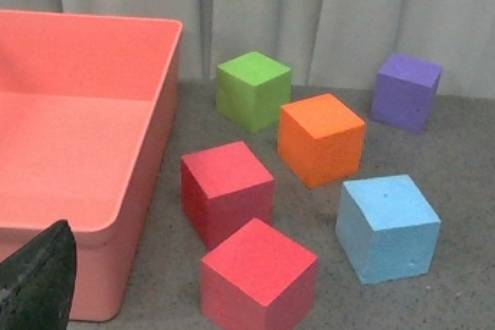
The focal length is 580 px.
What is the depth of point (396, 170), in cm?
59.5
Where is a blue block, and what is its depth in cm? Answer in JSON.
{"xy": [389, 224], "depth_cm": 43.6}
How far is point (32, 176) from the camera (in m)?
0.554
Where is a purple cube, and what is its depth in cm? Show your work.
Location: (407, 79)
Opposite edges: (395, 125), (413, 58)
Span in the image = sqrt((413 - 395)^2 + (125 - 58)^2) = 69 px
True span: about 7.9 cm
Depth = focal length * true span / span in the image = 580 * 7.9 / 69 = 66.4 cm
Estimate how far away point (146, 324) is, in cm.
41.9
